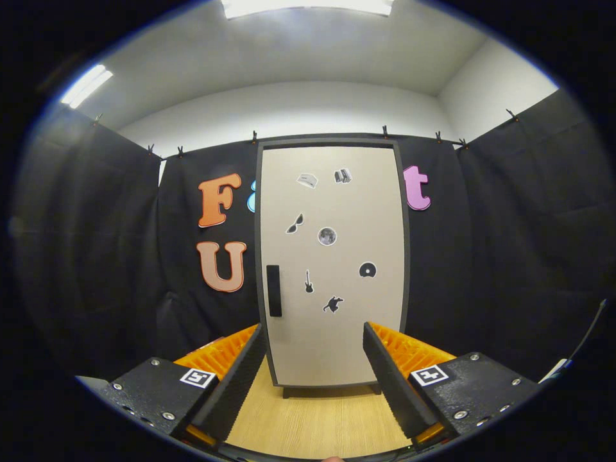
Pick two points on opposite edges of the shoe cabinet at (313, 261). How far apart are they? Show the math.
Physical span ≈ 35.0 cm
Edge pixels: (261, 261), (409, 261)
Span in the image = 409 - 261 = 148 px
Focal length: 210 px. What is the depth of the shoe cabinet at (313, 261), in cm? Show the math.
Depth = focal length * physical span / span in the image = 210 * 35.0 / 148 = 49.7 cm
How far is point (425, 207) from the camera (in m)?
1.04
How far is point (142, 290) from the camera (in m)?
0.77
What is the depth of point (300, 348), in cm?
48.2
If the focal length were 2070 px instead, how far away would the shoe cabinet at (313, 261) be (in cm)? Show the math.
Depth = focal length * physical span / span in the image = 2070 * 35.0 / 148 = 489.5 cm
